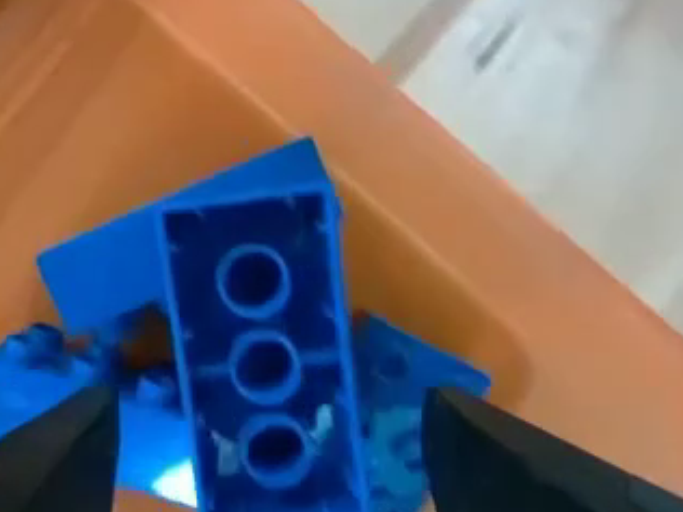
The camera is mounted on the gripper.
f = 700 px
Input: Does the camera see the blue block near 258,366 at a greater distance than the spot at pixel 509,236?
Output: no
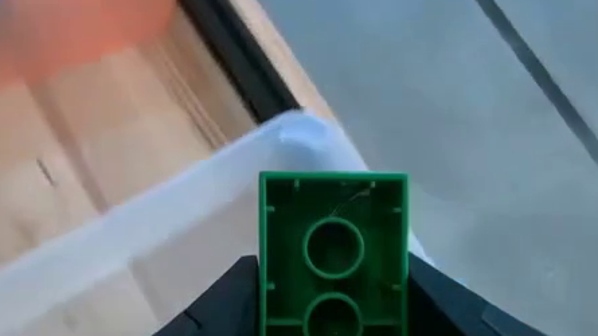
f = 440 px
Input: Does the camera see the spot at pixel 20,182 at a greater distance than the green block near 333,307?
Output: yes
